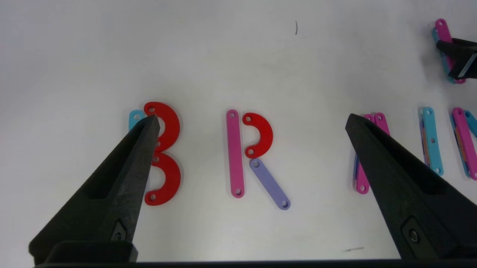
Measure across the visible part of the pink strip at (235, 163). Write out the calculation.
Real size ≈ 13.0 cm
Edges: (232, 109), (238, 197)
Size in the image = sqrt((238 - 232)^2 + (197 - 109)^2) = 88 px
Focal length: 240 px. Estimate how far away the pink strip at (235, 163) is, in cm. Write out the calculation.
Distance = focal length * real size / size in the image = 240 * 13.0 / 88 = 35.5 cm
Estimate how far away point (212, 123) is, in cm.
36.0
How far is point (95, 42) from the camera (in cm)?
35.6
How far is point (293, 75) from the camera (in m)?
0.40
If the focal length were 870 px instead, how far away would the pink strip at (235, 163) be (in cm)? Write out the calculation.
Distance = focal length * real size / size in the image = 870 * 13.0 / 88 = 128.5 cm
